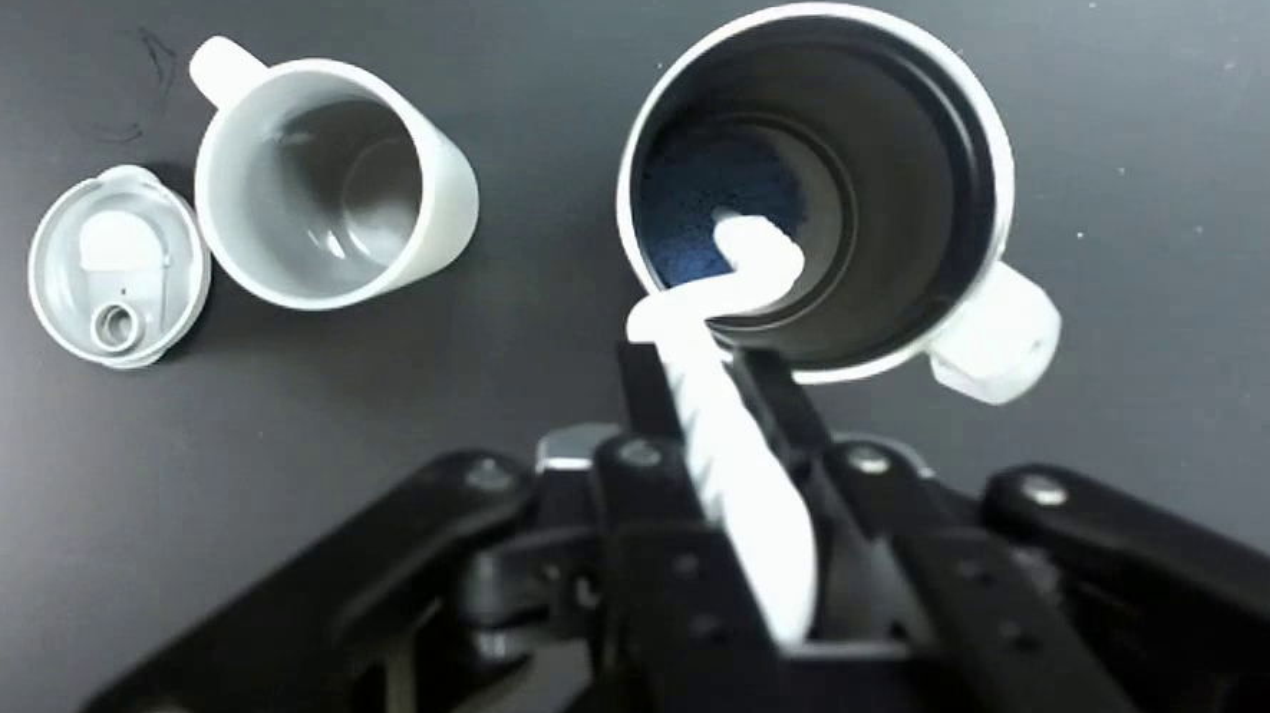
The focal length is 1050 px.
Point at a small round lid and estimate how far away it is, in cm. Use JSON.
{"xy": [118, 270], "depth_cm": 49.7}
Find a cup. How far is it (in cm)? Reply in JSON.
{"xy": [335, 198], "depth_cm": 47.7}
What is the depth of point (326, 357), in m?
0.497
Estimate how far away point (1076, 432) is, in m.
0.446
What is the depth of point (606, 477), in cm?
12.5
